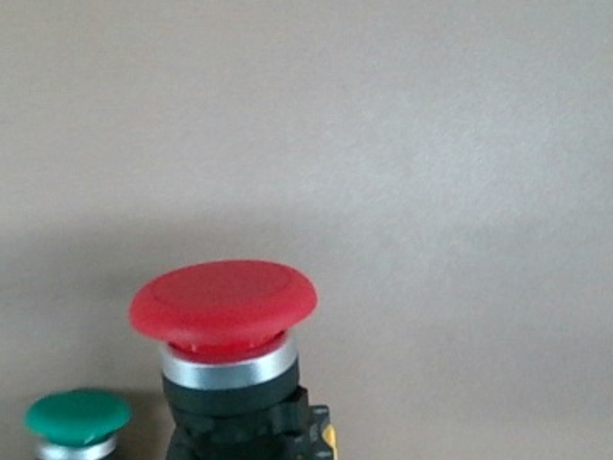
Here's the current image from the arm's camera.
If I'm looking through this camera, how far away is the red button at column 227, row 380 (cm)? Just the number.
13.2
Point column 62, row 125 from the red button at column 227, row 380, distance (cm)? Just the number.
17.0
Length of the straight line joining point column 218, row 244 and point column 527, row 266 (cm)? Just the number.
12.7
Is point column 533, row 312 less than 10 cm out from the lens?
no
i need the depth for point column 326, row 218
Measure in cm. Just the number.
26.8
Point column 302, row 259 — depth (cm)? Just the number.
26.8
